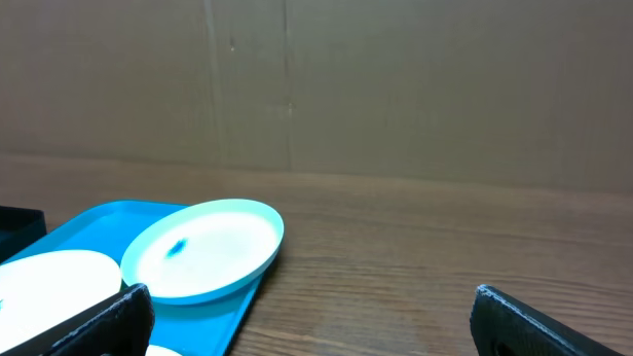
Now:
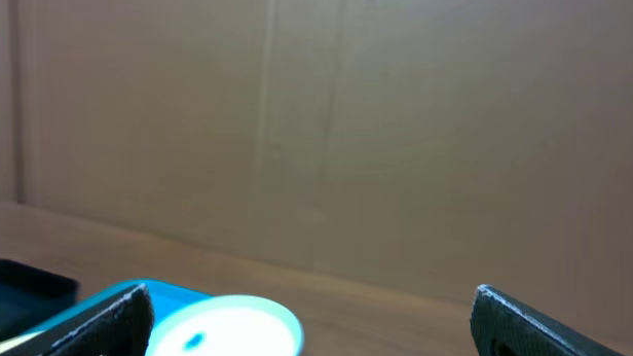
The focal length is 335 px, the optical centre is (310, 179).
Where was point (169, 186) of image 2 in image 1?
[123, 105]
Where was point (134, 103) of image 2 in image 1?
[55, 10]
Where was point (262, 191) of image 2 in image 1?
[226, 95]
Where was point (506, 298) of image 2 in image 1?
on the gripper
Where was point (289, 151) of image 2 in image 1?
[246, 44]
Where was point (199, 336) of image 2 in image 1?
[182, 243]
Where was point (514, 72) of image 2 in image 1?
out of view
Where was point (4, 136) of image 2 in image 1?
out of view
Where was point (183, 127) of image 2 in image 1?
[121, 32]
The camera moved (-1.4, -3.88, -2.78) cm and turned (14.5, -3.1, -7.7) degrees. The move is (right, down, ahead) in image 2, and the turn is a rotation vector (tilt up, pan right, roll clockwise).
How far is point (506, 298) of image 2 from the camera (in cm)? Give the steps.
Match in image 1: it moves with the camera, so can't triangulate
Estimated depth ≈ 8.1 cm
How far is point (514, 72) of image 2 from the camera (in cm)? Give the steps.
Match in image 1: out of view, so can't triangulate
Estimated depth ≈ 52.8 cm
